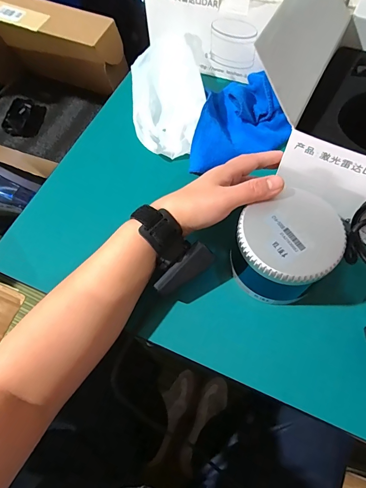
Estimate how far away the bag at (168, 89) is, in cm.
45.8
